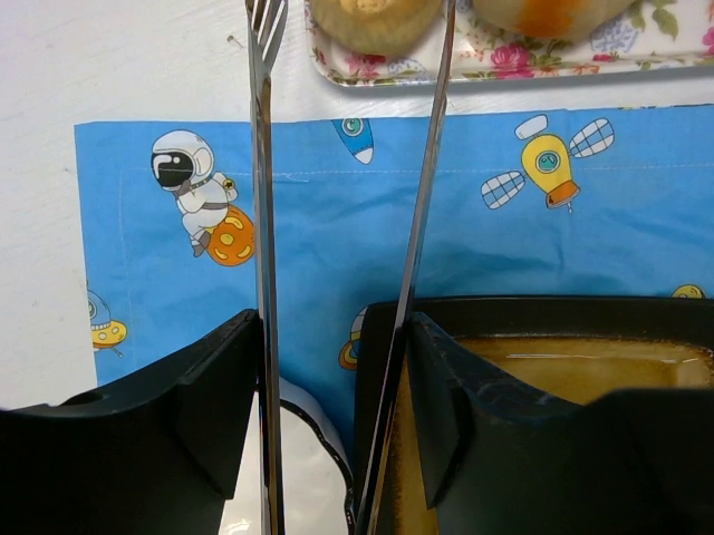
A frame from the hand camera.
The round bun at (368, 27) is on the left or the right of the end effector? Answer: Right.
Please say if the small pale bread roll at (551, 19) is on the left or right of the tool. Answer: Right.
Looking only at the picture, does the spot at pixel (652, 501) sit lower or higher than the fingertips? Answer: Lower.
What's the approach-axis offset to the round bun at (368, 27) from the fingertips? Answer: 0.126 m.
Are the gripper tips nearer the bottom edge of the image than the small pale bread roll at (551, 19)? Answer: Yes.
